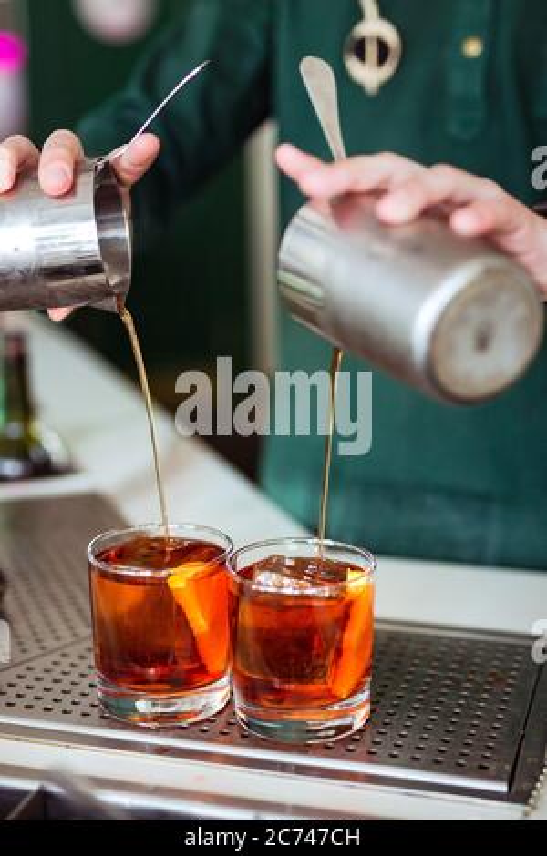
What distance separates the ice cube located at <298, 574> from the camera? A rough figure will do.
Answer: About 41 inches.
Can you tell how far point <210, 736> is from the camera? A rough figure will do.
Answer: About 41 inches.
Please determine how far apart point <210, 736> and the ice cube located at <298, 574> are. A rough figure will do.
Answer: About 4 inches.
